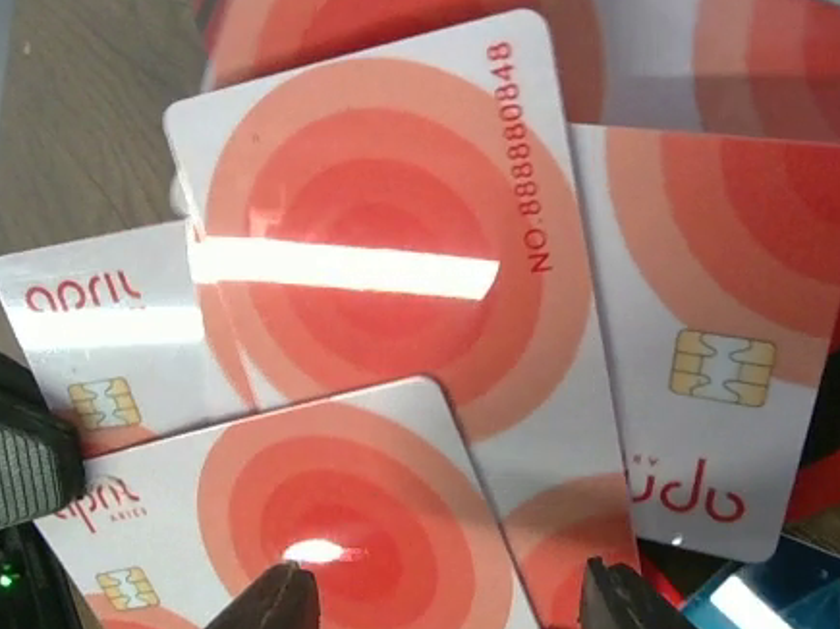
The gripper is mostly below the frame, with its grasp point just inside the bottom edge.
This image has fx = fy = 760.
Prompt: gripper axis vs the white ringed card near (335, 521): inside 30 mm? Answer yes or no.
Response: yes

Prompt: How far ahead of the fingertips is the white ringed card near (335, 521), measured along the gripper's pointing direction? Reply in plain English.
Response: 24 mm ahead.

